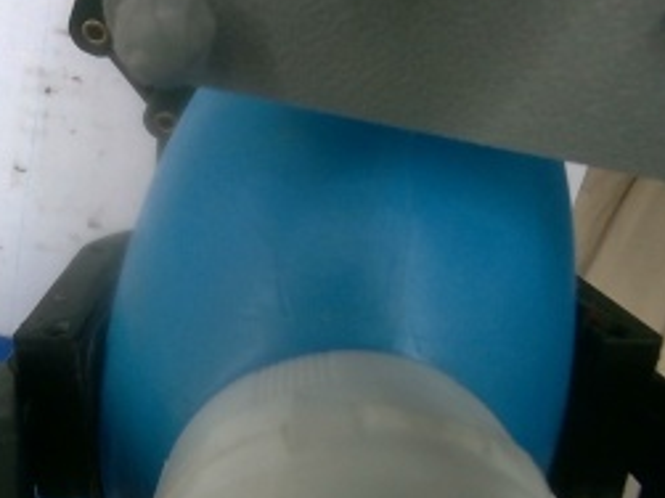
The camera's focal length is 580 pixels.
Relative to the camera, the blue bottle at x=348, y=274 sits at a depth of 0.071 m.
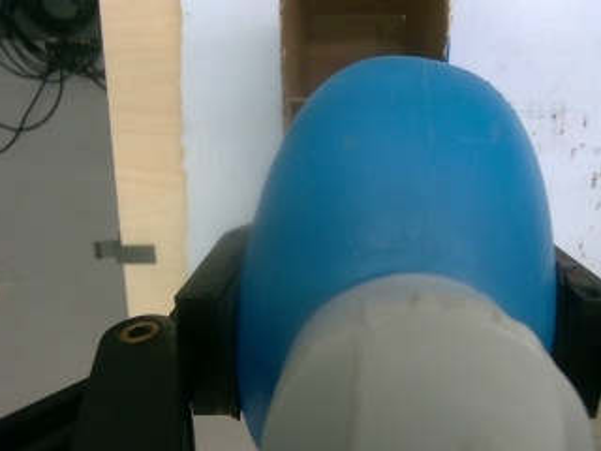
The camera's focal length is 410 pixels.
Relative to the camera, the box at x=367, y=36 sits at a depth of 0.387 m.
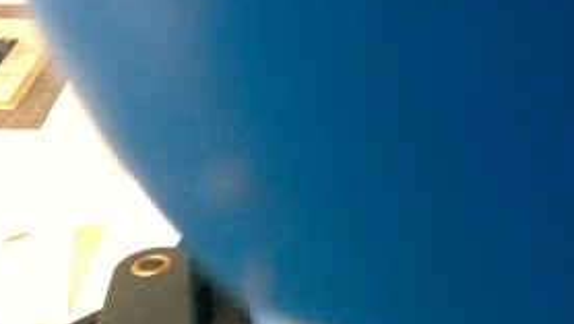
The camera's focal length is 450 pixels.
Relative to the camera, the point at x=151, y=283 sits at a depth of 0.077 m.
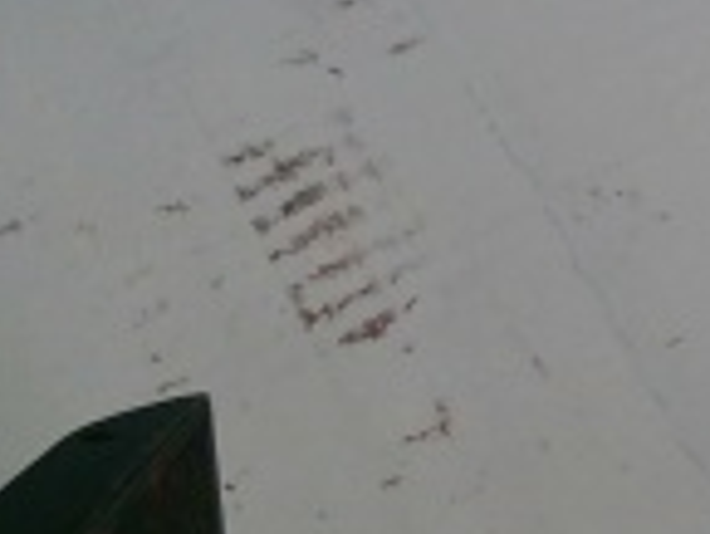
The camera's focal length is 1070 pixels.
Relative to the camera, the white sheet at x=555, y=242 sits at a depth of 0.309 m.
